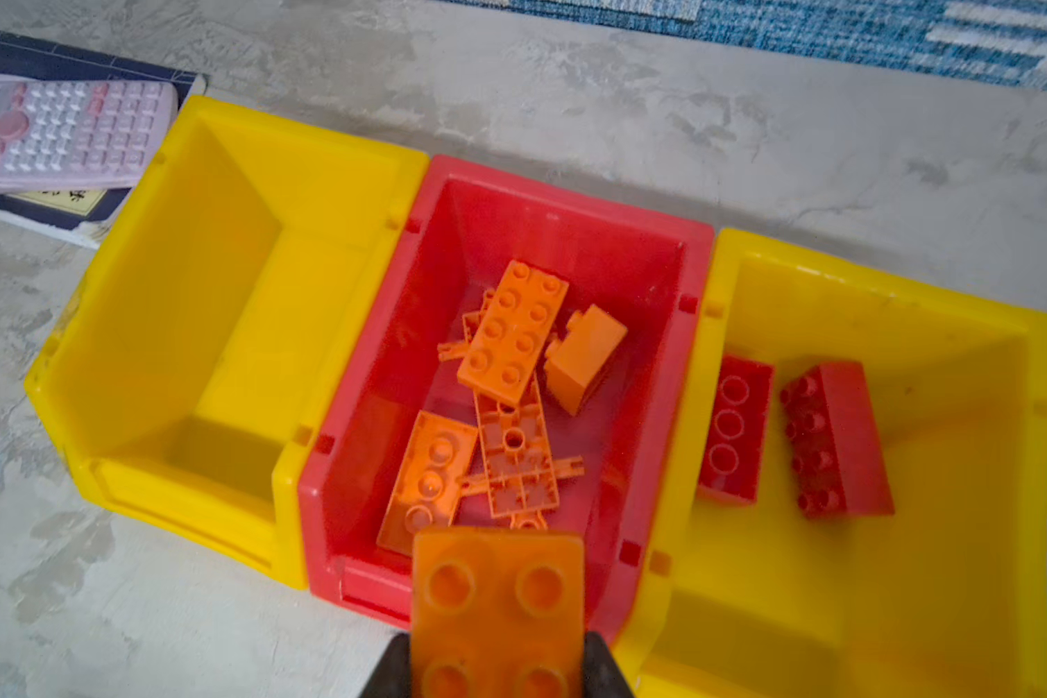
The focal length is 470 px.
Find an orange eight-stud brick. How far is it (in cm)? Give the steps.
Pixel: (498, 690)
Endpoints: (412, 677), (581, 680)
Size in the image = √((581 - 412)² + (680 - 677)²) = 169 px
True size ≈ 2.8 cm
Depth = focal length · true size / size in the image = 470 · 2.8 / 169 = 7.8 cm
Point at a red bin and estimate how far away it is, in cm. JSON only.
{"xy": [555, 213], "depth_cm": 19.1}
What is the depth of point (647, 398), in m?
0.169
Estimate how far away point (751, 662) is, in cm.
20.9
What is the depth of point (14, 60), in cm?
32.6
